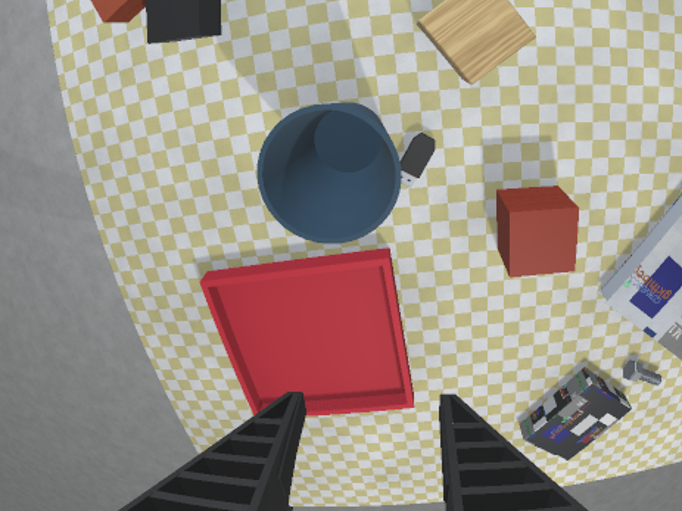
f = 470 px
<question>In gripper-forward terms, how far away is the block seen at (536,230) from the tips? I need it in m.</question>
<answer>0.195</answer>
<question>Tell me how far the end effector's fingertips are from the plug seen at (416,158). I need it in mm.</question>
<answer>231</answer>
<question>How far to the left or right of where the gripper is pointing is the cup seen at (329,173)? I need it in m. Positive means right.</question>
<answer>-0.048</answer>
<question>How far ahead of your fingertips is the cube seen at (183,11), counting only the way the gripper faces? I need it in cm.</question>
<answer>20.0</answer>
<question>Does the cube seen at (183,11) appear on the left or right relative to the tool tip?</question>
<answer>left</answer>
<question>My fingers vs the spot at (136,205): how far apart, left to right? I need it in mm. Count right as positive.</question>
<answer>-215</answer>
